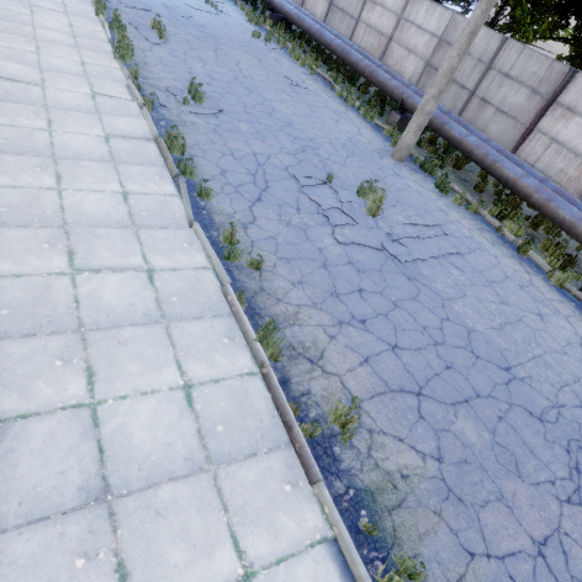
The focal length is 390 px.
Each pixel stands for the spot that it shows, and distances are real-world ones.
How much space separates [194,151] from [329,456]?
7084mm

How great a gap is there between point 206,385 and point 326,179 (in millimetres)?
6850

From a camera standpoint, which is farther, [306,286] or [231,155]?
[231,155]

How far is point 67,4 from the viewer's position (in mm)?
13157

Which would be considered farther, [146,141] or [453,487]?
[146,141]

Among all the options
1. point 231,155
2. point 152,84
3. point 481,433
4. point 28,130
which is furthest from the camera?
point 152,84

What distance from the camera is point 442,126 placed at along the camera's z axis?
45.5ft

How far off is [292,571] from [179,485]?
131cm

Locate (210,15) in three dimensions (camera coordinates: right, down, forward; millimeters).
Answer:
(-3954, -13187, 19277)

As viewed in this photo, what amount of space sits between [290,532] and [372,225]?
22.7 feet

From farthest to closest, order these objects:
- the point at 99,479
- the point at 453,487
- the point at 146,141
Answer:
the point at 146,141, the point at 453,487, the point at 99,479

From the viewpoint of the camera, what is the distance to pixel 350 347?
601 centimetres

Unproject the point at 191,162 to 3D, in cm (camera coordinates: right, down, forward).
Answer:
(-214, -273, 839)

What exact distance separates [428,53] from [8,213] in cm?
1811

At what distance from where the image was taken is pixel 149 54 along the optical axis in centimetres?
1234

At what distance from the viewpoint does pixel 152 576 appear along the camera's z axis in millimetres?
3119

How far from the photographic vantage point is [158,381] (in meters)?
4.42

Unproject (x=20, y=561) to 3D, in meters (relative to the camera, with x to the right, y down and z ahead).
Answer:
(-2.13, 2.13, 2.87)

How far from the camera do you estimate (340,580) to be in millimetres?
3598

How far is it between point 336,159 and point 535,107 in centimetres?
796

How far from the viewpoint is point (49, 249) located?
5247 millimetres

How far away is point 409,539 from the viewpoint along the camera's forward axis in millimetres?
4184
